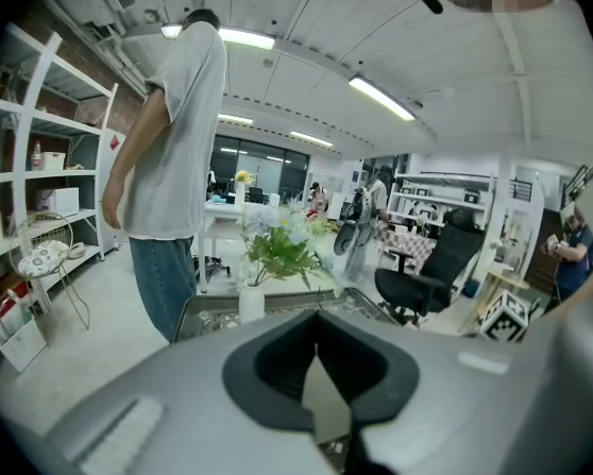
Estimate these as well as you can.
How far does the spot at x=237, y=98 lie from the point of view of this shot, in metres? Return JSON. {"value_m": 2.699}
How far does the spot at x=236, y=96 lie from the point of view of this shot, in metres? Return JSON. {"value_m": 2.613}
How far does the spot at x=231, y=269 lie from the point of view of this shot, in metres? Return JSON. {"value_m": 1.872}
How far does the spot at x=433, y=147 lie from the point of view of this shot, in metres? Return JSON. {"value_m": 2.651}
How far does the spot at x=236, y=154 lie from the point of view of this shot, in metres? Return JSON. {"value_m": 4.345}
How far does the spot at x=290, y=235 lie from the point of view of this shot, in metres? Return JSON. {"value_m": 0.267}
